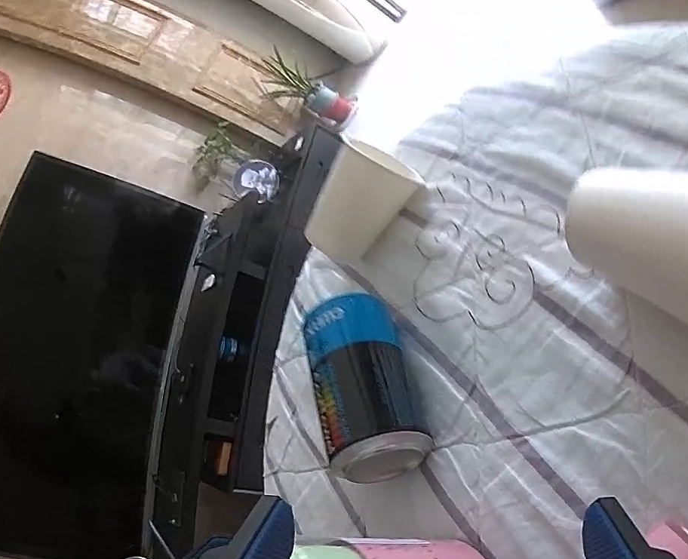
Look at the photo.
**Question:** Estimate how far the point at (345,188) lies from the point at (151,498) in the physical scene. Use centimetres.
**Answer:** 163.6 centimetres

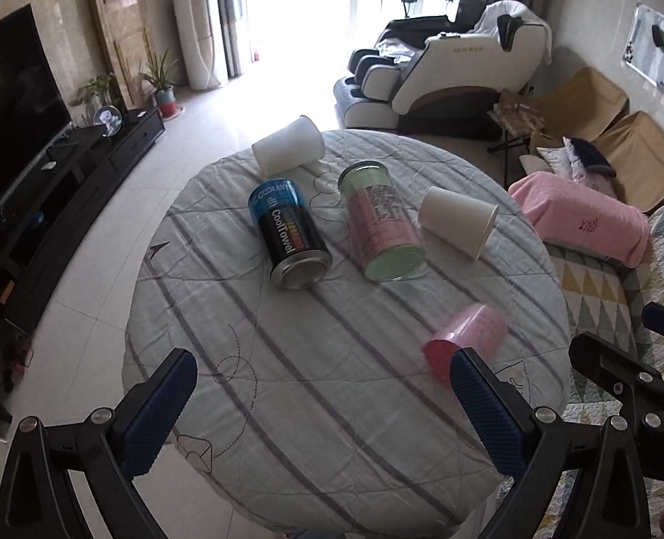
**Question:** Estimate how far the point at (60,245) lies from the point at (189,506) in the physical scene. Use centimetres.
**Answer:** 129.4 centimetres

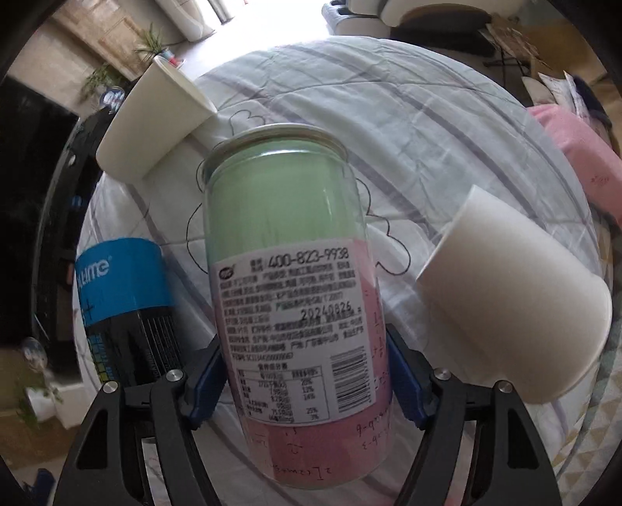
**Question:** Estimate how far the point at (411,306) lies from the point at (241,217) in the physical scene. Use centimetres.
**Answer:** 9.4 centimetres

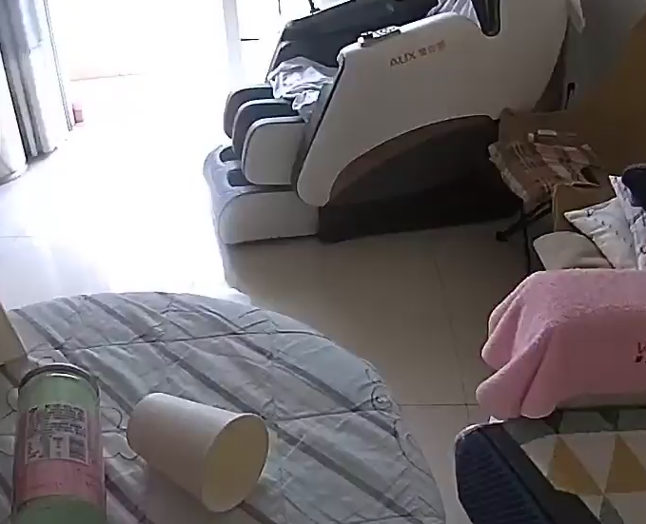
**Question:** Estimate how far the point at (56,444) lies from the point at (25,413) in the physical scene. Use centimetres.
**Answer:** 5.0 centimetres

